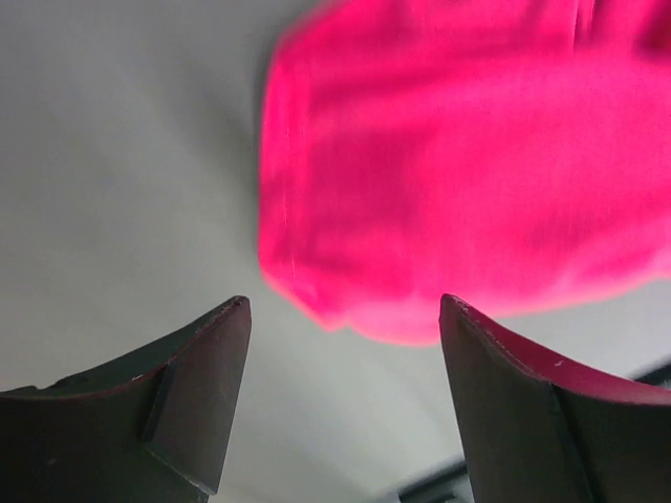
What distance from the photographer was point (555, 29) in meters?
0.130

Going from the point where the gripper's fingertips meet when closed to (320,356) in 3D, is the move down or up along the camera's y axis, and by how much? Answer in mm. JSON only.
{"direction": "down", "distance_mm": 42}

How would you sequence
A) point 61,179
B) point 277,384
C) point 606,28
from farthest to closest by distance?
point 277,384, point 61,179, point 606,28

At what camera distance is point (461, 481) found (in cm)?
37.7

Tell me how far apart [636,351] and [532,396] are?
0.988 ft

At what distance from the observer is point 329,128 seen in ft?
0.496

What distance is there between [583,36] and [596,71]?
0.040 feet

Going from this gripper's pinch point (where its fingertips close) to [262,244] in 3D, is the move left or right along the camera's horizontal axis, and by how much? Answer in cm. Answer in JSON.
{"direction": "left", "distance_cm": 3.5}

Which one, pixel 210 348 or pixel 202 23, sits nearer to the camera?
pixel 210 348

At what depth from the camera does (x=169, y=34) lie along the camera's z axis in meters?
0.133

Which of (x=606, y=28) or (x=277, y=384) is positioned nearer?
(x=606, y=28)

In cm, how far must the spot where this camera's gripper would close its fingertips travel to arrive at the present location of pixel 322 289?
3.6

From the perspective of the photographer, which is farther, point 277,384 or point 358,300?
point 277,384

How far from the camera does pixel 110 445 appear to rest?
6.2cm

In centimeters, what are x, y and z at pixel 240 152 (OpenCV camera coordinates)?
(-3.9, -3.9, 16.0)

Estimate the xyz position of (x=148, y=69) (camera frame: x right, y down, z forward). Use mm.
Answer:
(-65, -62, 137)

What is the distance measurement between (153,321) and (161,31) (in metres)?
0.129

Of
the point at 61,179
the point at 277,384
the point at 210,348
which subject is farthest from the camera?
the point at 277,384

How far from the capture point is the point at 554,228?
0.507ft

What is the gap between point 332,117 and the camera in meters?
0.149

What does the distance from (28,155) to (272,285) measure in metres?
0.109

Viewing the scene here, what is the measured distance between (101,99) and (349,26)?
0.088 meters

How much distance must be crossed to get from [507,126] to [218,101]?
103 millimetres

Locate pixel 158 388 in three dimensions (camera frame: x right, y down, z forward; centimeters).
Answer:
(-3.5, 2.6, 7.7)

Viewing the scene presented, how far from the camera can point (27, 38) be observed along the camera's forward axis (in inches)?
4.97

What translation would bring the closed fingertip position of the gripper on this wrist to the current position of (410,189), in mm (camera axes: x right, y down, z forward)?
(26, -43, 7)

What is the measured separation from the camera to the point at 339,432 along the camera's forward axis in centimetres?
28.8
